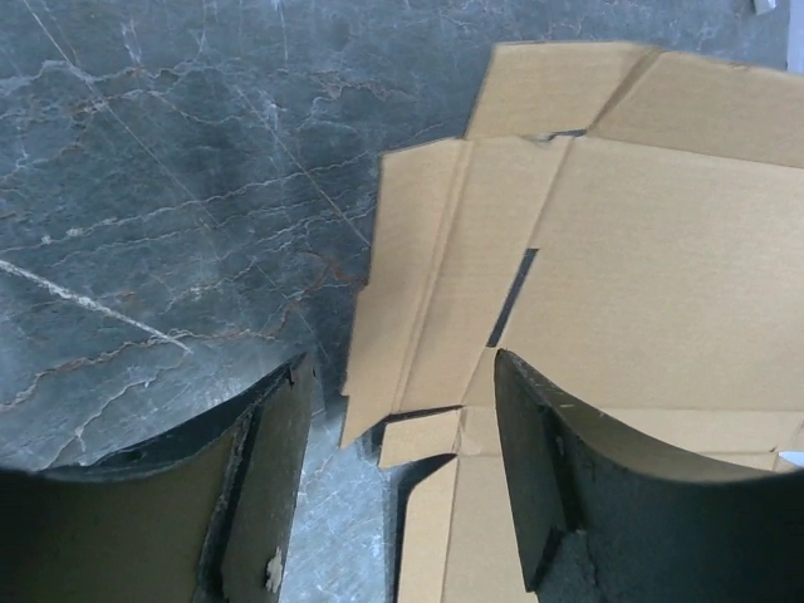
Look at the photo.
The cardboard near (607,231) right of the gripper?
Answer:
yes
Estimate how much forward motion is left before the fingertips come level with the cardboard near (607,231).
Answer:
4.3 cm
